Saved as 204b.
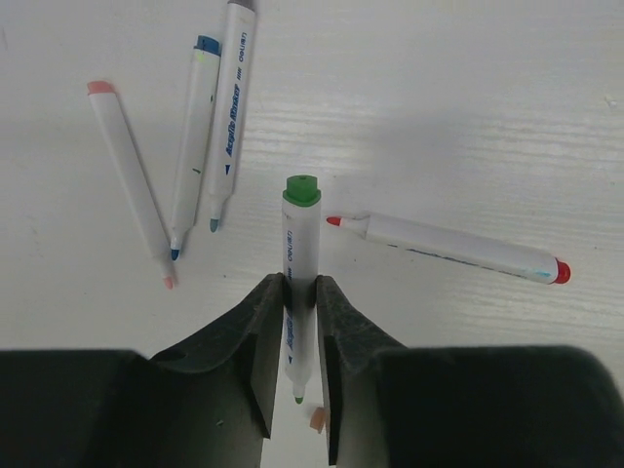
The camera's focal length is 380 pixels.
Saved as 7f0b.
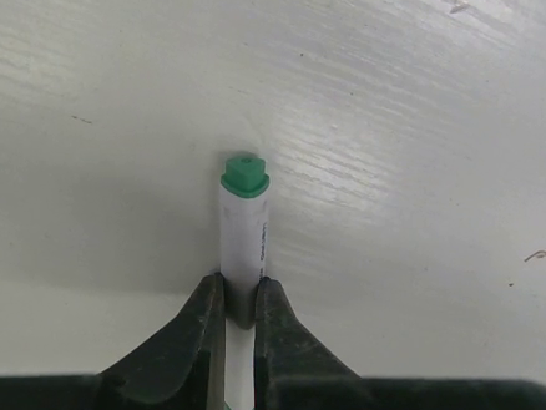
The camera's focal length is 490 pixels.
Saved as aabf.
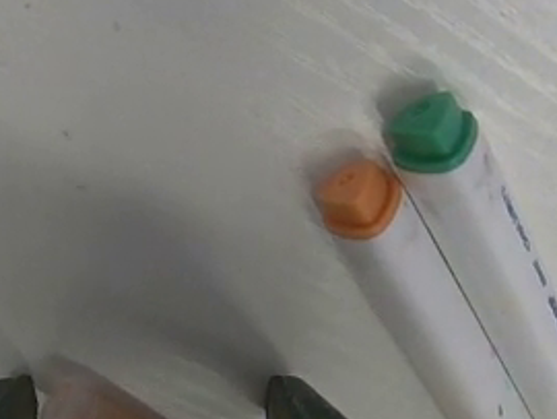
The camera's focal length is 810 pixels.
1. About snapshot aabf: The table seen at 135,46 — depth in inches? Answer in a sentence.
Relative to the camera, the table seen at 135,46 sits at a depth of 4.5 inches.
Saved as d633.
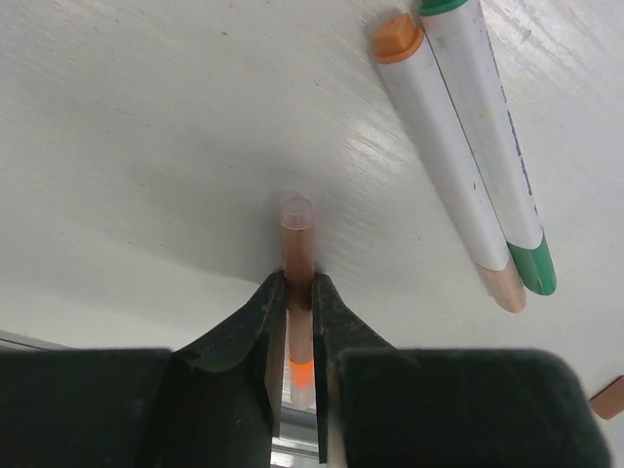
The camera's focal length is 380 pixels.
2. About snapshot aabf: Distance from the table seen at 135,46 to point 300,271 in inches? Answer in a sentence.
Measured point to point, point 300,271 and the table seen at 135,46 are 1.8 inches apart.
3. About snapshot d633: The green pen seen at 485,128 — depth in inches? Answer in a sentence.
The distance between the lens and the green pen seen at 485,128 is 4.2 inches.
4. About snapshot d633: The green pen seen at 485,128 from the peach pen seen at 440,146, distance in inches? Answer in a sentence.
The peach pen seen at 440,146 lies at a distance from the green pen seen at 485,128 of about 0.5 inches.
